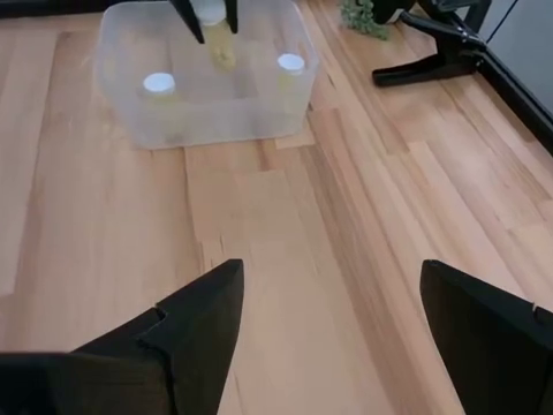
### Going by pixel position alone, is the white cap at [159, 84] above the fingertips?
Yes.

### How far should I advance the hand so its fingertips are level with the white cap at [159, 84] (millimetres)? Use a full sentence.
The approach depth from the fingertips to the white cap at [159, 84] is about 256 mm.

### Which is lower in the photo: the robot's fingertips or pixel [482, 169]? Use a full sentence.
In the photo, the robot's fingertips appear lower than pixel [482, 169].

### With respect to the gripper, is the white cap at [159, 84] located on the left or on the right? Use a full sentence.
To bring the tool in line with the white cap at [159, 84], nudge it left.

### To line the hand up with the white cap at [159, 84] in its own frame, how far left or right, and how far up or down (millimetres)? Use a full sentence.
To center the white cap at [159, 84] on the tool axis, the gripper moves 139 mm to the left and 44 mm up.

